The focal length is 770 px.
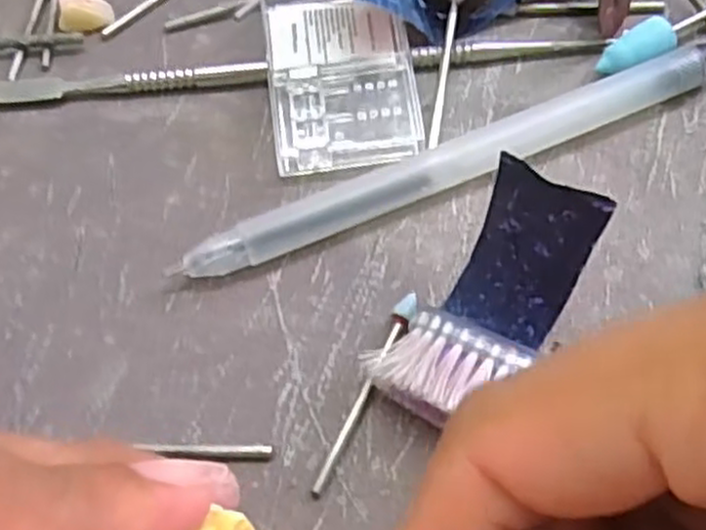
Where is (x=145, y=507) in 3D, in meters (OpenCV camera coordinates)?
(-0.022, 0.026, 0.083)

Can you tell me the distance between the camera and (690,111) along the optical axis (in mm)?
176

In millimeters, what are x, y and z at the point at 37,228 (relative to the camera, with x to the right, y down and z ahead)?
(-69, -8, 169)

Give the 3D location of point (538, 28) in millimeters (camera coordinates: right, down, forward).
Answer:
(46, -58, 190)

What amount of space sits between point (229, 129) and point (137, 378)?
6.2 cm

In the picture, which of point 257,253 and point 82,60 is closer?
point 257,253

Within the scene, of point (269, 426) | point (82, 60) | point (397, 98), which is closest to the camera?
point (269, 426)

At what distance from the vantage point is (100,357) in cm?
15.3

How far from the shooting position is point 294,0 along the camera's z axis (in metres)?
0.183

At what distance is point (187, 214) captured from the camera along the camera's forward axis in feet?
0.554

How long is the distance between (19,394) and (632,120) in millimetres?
143

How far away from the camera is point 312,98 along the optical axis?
172 mm

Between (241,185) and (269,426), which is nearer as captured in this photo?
(269,426)

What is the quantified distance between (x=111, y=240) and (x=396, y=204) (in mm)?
62

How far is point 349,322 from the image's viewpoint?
0.510 ft

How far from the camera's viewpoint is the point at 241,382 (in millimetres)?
150

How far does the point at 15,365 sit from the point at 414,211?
87mm

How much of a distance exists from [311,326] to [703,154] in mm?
94

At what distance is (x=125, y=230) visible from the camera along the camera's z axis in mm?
167

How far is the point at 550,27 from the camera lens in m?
0.190

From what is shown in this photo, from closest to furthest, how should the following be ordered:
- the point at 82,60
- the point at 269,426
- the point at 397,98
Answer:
the point at 269,426
the point at 397,98
the point at 82,60

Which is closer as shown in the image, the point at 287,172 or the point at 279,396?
the point at 279,396

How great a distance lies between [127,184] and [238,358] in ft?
0.165
